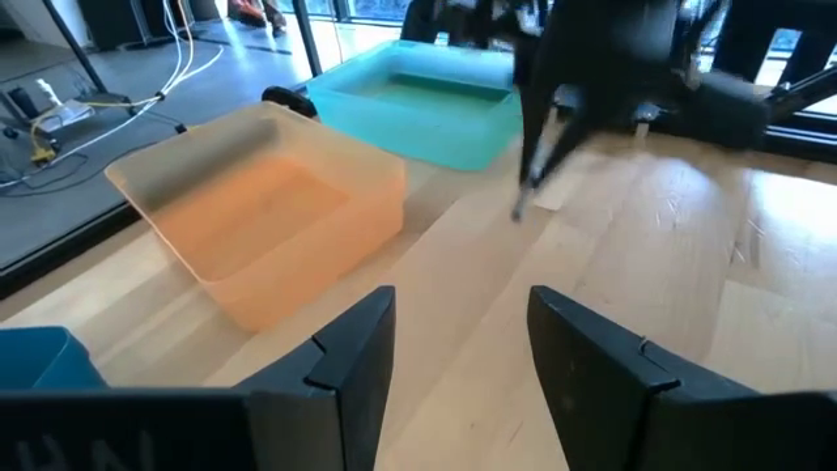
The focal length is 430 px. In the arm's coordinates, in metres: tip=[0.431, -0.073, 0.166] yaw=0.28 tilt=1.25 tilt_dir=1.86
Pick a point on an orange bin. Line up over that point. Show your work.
Orange bin: pixel (268, 196)
Going straight down, the gripper lands: below the image
Offset right in the image ~ -0.187 m
Offset up in the image ~ 0.324 m
Image right, in the arm's axes = (cos(yaw), sin(yaw)) = (cos(0.28), sin(0.28)) = (0.961, 0.276)
Image up, in the arm's axes = (-sin(yaw), cos(yaw)) = (-0.276, 0.961)
Move = offset right * image right + offset up * image up = -0.187 * (0.961, 0.276) + 0.324 * (-0.276, 0.961) = (-0.269, 0.260) m
Target = tip + move = (0.431, -0.073) + (-0.269, 0.260) = (0.162, 0.187) m
Length of the move = sqrt((-0.269)**2 + 0.260**2) = 0.374 m
Lined up before moving (within 0.02 m)? 0.374 >= 0.02, so no
